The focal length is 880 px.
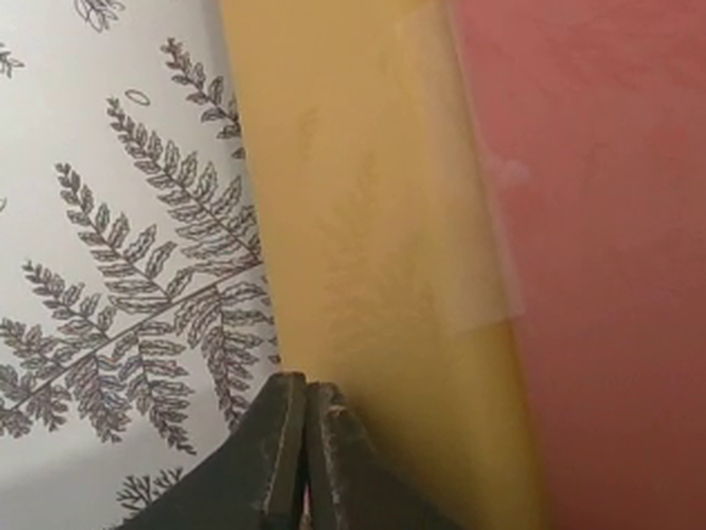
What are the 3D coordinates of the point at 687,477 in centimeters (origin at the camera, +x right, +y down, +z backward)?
(3.8, 2.4, -10.0)

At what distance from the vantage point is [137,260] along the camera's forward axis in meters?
0.173

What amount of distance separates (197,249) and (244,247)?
1.0 centimetres

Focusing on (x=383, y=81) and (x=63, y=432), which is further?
(x=63, y=432)

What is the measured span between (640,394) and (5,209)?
0.119 meters

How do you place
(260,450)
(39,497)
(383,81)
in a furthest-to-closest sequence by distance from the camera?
(39,497), (383,81), (260,450)

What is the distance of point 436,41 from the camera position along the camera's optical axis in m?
0.123

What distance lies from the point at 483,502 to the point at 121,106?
0.112 meters

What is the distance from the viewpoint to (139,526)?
0.276 feet

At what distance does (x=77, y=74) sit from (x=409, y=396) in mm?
99

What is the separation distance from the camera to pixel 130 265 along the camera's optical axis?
6.80 inches

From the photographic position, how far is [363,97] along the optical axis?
136 mm

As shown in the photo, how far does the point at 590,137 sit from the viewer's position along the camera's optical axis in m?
0.109

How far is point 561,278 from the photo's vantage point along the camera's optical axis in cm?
11.0

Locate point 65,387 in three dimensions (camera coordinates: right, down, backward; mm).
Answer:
(-54, 23, -161)

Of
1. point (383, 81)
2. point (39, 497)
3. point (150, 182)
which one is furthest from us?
point (150, 182)

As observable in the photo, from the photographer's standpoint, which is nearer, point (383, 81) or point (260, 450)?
point (260, 450)

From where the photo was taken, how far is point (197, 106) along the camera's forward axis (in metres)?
0.187

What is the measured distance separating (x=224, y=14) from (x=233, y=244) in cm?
4.7

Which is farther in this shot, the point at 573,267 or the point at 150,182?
the point at 150,182

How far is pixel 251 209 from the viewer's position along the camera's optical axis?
0.188 m

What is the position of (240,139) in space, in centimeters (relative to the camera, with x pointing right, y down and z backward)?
(-2.5, -2.7, -19.0)

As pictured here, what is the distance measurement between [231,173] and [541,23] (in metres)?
0.090
